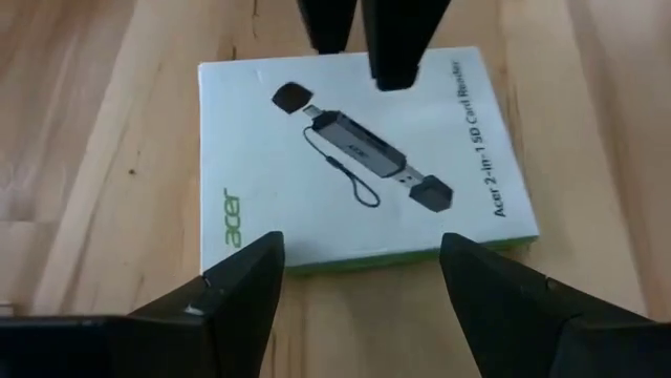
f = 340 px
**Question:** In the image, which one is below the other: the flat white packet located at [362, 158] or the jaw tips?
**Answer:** The jaw tips.

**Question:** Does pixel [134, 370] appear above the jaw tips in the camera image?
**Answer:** No.

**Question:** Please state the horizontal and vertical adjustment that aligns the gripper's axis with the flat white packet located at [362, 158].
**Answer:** Left: 0.1 inches, then up: 1.0 inches.

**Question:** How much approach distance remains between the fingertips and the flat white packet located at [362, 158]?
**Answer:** Roughly 0.9 inches.

